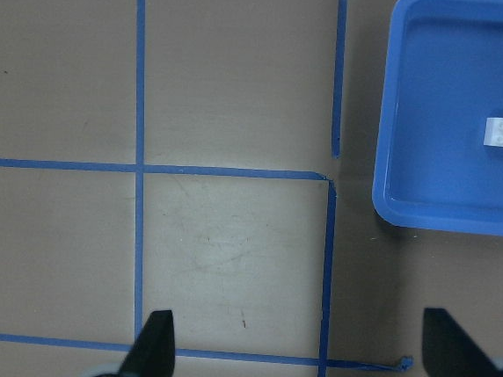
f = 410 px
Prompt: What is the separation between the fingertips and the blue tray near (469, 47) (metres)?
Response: 0.429 m

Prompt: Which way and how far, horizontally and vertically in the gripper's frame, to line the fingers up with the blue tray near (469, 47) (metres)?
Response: right by 0.217 m; up by 0.160 m

